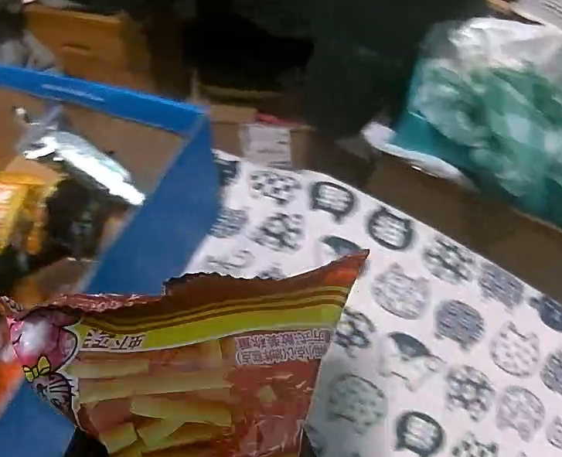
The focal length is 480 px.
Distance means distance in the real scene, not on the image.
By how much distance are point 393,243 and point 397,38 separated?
0.658 feet

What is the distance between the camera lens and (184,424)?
0.086m

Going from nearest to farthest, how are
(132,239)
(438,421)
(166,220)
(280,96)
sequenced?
(132,239) < (166,220) < (438,421) < (280,96)

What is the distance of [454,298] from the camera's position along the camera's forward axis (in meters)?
0.342

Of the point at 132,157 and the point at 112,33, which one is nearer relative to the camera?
the point at 132,157

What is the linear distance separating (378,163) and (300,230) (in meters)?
0.215

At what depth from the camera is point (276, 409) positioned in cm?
8.9

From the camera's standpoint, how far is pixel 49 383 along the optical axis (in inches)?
3.25

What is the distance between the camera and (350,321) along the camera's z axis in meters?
0.331

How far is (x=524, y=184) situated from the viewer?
389 mm

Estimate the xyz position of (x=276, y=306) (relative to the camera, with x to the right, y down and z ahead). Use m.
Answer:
(-0.001, 0.016, 0.099)

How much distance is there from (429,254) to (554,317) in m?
0.117

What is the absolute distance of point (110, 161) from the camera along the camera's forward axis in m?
0.313

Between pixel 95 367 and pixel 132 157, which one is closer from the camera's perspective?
pixel 95 367

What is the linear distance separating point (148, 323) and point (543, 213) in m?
0.490

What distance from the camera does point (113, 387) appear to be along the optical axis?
0.084 meters

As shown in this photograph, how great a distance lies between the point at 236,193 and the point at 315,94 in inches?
6.59

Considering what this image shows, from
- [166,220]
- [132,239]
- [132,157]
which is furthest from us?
[132,157]

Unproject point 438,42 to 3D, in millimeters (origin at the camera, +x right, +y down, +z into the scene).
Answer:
(194, -225, 520)

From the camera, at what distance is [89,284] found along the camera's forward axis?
216 millimetres

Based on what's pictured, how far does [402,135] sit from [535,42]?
236 mm

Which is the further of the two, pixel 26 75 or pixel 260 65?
pixel 260 65

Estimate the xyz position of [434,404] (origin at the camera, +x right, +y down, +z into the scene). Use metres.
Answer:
(0.113, 0.119, 0.310)
